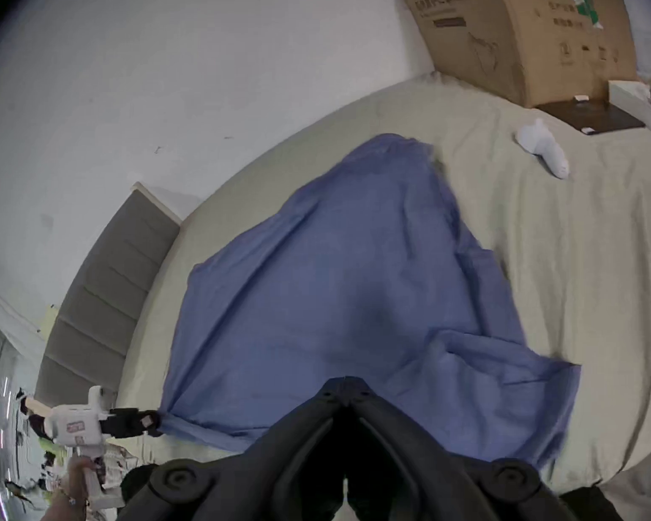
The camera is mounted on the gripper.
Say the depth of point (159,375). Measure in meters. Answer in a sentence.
Point (159,375) is at a depth of 0.458 m.

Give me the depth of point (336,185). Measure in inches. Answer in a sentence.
From the lens, point (336,185) is about 17.9 in away.

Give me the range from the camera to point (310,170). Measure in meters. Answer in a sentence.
Seen from the camera, point (310,170) lies at a depth of 0.597 m.

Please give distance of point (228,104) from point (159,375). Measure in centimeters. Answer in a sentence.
Point (228,104) and point (159,375) are 102.8 cm apart.

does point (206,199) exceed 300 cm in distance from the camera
no

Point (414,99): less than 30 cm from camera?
no

